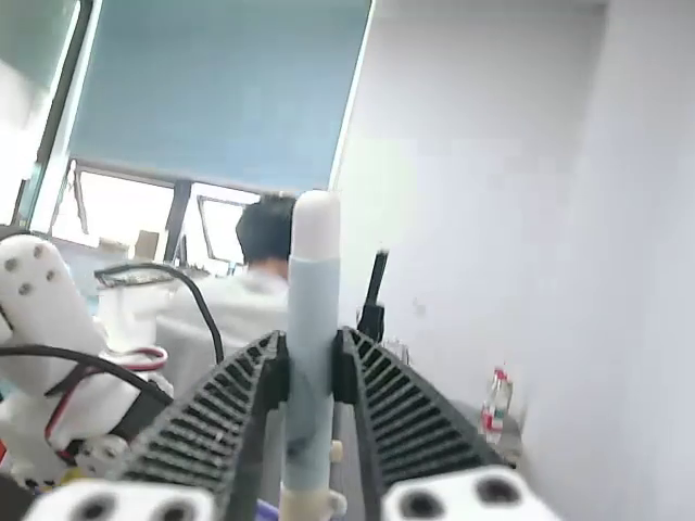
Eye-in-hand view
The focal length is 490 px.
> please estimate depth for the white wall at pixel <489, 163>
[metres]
1.95 metres
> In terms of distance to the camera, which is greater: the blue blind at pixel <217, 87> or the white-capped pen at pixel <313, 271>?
The blue blind
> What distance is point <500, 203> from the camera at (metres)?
1.92 metres
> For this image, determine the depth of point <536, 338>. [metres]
1.79 metres
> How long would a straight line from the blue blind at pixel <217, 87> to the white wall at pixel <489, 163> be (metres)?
1.32 metres
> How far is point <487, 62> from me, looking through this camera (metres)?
2.00 metres
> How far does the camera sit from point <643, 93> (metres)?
1.59 metres
